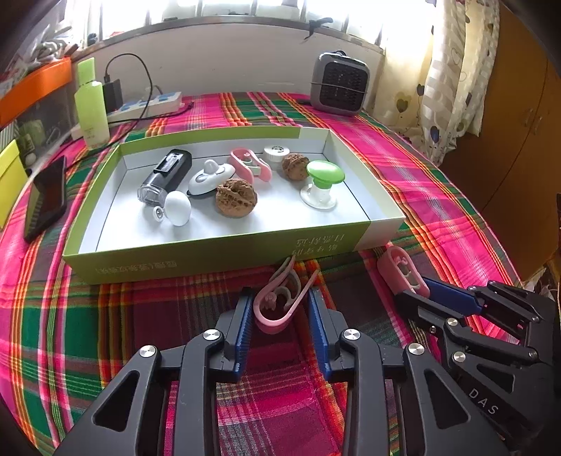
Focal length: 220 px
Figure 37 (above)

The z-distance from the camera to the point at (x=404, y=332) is 12.3 centimeters.
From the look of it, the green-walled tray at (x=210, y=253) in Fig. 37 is 11.6 centimeters from the camera.
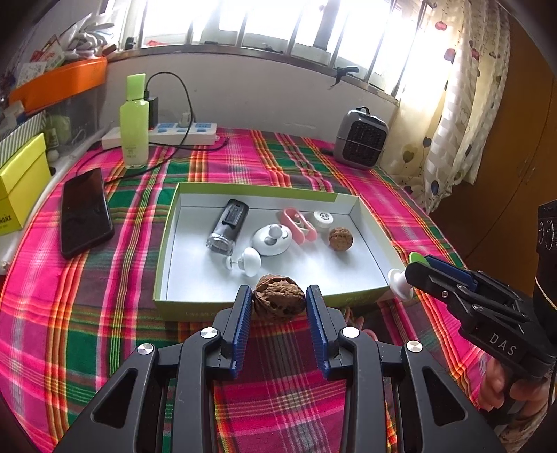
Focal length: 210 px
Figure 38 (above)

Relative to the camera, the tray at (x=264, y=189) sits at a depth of 24.9 centimeters.
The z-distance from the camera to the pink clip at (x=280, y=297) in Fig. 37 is 12.9 centimeters.
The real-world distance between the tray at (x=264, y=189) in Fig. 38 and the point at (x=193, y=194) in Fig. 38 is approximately 8.4 centimeters.
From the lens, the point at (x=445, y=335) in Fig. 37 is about 8.4 centimeters away.
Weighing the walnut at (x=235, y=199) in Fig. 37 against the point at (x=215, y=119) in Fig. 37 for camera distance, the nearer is the walnut at (x=235, y=199) in Fig. 37.
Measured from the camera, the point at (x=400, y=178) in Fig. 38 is 69.3 centimeters away.
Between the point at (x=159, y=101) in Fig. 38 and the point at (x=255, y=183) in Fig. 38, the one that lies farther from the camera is the point at (x=159, y=101) in Fig. 38.
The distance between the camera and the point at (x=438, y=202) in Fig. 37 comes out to 23.2 centimeters.
